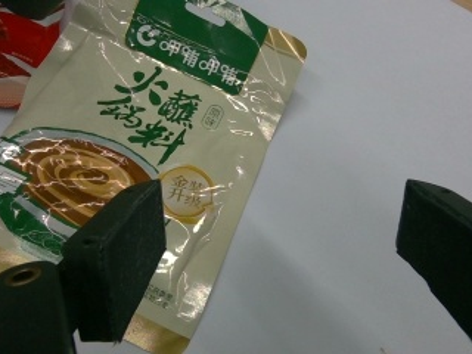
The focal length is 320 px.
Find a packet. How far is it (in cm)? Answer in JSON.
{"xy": [160, 87], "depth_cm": 17.5}
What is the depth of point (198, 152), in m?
0.162
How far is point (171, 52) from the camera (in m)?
0.183
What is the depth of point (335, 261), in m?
0.151
